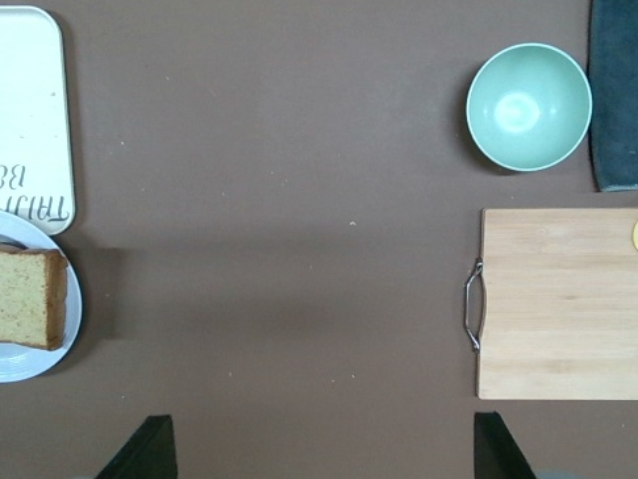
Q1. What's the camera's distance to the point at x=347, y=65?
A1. 58.4 cm.

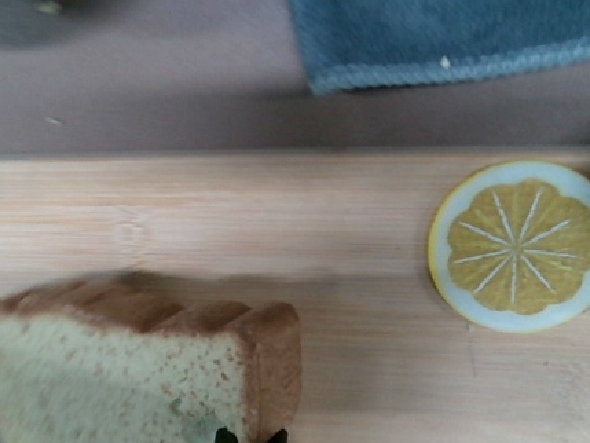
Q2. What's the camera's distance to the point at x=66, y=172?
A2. 19.2 cm.

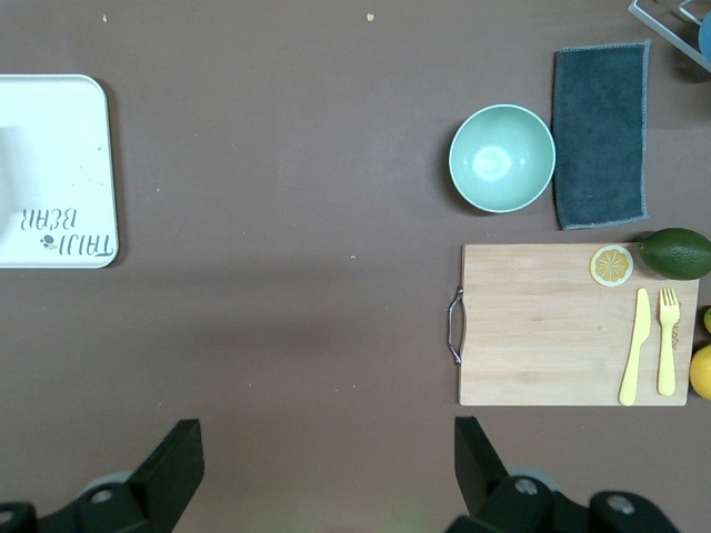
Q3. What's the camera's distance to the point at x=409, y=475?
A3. 65.8 cm.

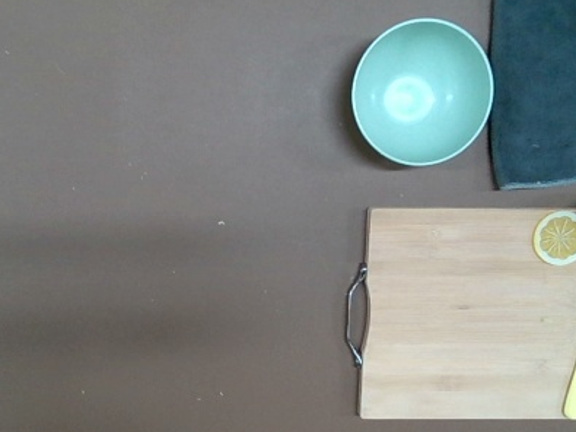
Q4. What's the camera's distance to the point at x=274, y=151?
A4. 59.4 cm.

